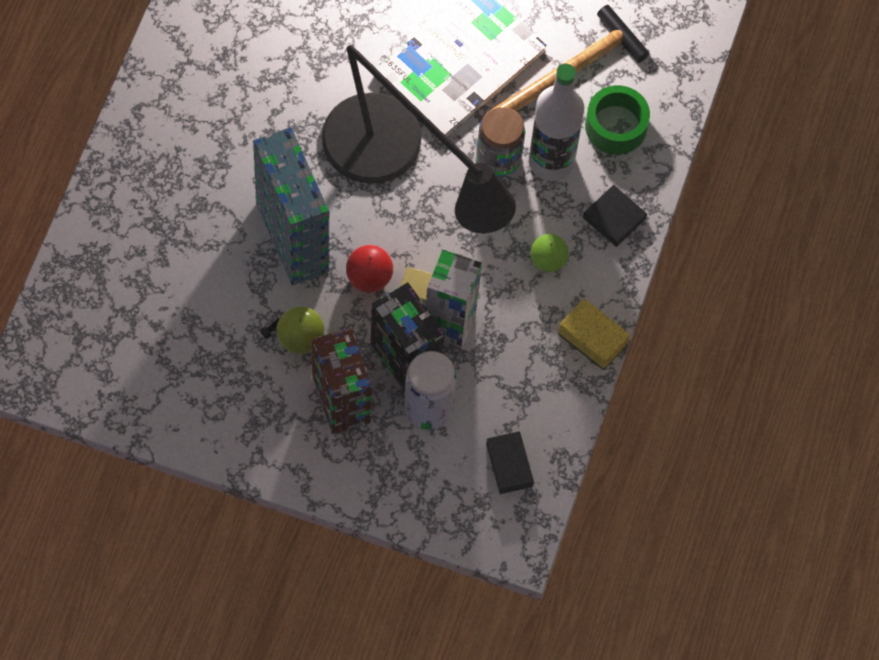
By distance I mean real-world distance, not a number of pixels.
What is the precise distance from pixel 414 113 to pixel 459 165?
27.3cm

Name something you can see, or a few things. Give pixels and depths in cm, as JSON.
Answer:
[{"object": "jar", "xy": [501, 140], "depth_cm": 459.5}, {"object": "hammer", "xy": [586, 57], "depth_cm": 476.0}]

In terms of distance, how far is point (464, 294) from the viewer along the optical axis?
4.393m

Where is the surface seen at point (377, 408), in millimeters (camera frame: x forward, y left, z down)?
(4526, 97, 123)

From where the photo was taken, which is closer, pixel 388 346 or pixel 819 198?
pixel 388 346

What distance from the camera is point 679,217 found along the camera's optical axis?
18.189 ft

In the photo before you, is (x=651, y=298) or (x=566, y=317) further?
(x=651, y=298)

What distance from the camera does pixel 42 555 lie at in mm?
5227

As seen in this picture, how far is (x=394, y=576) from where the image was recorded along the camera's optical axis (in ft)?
17.178

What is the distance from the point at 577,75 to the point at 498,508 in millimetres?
773

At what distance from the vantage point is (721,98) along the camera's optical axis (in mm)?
5650

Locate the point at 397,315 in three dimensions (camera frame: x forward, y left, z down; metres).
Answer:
(4.417, 0.064, -0.022)

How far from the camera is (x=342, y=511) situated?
14.621 ft

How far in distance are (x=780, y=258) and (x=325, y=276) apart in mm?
1232

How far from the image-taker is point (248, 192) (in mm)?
4667

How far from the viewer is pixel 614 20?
478.8 centimetres

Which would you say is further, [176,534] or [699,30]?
[176,534]

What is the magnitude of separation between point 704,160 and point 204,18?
48.21 inches
